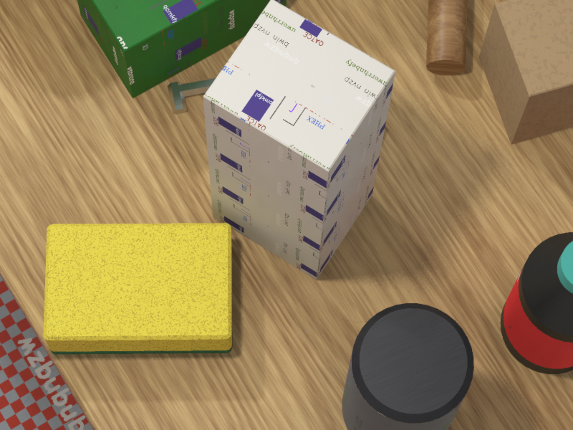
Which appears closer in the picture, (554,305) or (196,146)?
(554,305)

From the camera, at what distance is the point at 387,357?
94.7 centimetres

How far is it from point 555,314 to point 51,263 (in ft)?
0.976

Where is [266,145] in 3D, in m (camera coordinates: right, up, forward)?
(-0.010, 0.036, 0.918)

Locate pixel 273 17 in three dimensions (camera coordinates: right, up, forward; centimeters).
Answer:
(-0.7, 10.3, 92.2)

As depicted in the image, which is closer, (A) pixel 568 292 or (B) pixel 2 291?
(A) pixel 568 292

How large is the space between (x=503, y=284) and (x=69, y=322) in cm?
26.7

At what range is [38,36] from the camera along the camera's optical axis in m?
1.134

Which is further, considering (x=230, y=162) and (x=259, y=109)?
(x=230, y=162)

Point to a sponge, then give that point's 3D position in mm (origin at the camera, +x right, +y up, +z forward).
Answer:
(138, 288), at (-87, -43, 1044)

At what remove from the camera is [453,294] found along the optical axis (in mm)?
1085

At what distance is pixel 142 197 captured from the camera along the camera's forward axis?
3.613ft

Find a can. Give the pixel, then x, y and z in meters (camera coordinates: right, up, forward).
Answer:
[407, 370], at (0.065, -0.083, 0.944)

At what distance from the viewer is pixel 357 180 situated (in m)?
1.009

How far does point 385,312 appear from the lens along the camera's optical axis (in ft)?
3.137

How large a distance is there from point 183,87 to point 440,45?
164 millimetres

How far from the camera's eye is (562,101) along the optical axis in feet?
3.495

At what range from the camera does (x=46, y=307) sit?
104.1 centimetres

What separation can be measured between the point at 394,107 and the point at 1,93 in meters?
0.249
